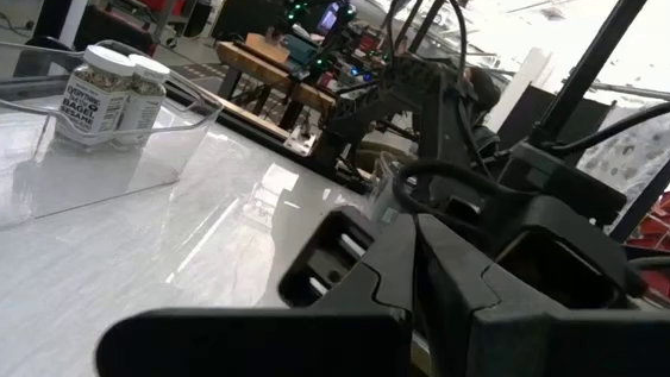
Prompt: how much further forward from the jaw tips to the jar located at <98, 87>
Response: 0.31 m from the fingertips.

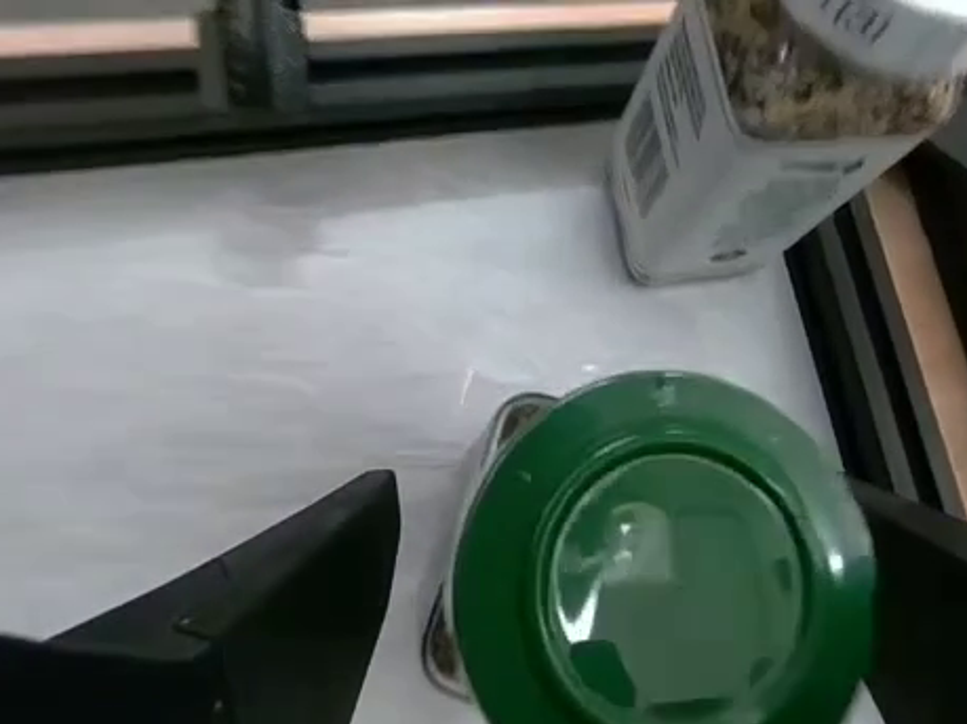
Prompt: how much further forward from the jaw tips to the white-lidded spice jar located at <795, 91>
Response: 0.03 m from the fingertips.

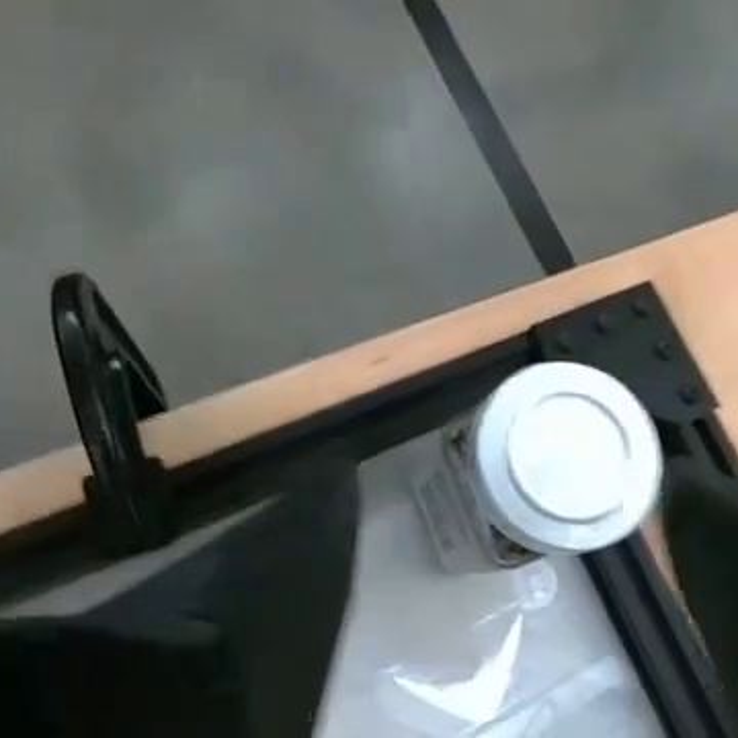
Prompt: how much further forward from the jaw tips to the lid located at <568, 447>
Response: 0.04 m from the fingertips.

